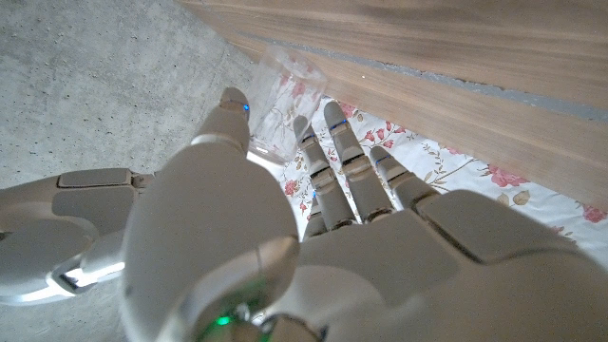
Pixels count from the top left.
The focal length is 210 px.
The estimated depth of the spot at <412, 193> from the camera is 10.1 centimeters.
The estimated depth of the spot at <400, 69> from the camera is 24.9 centimeters.
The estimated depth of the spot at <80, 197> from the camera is 16.6 centimeters.
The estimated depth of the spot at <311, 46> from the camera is 33.8 centimeters.
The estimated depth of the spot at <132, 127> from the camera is 65.3 centimeters.
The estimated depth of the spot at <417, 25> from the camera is 16.9 centimeters.
